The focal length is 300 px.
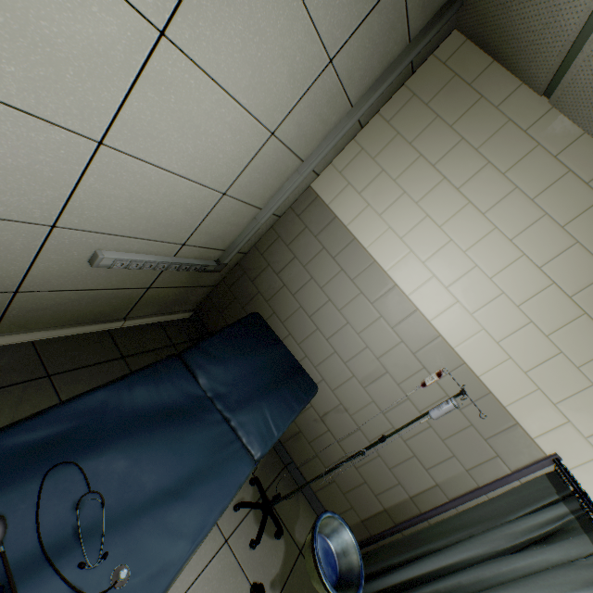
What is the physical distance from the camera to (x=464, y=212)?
2109 mm

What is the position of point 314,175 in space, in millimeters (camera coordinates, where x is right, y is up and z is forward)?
(152, 1017, 2494)

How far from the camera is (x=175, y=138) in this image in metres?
1.44

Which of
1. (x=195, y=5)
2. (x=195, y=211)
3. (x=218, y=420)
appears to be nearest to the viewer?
(x=195, y=5)

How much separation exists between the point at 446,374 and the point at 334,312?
96 cm

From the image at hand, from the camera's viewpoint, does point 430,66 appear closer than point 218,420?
No

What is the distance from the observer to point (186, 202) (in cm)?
183

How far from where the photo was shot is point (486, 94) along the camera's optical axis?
6.64ft

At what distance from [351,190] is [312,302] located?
992mm

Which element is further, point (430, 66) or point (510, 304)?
point (430, 66)

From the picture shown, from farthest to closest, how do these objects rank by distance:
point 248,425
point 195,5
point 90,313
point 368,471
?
point 368,471 → point 90,313 → point 248,425 → point 195,5

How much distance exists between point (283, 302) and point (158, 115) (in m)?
1.74

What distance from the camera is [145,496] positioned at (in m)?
1.10

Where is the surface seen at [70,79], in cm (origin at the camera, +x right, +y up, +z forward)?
(-77, 74, 102)

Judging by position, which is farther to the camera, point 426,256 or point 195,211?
point 426,256

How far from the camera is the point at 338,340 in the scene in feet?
8.33

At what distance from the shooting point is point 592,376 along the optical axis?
1866 mm

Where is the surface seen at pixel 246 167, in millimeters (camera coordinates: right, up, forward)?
(-319, 831, 1906)

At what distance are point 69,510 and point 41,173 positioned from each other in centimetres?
124

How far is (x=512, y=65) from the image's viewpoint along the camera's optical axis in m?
1.90

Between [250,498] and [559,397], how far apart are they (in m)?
2.31

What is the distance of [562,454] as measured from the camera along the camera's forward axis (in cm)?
195

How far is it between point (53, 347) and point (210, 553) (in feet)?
5.56
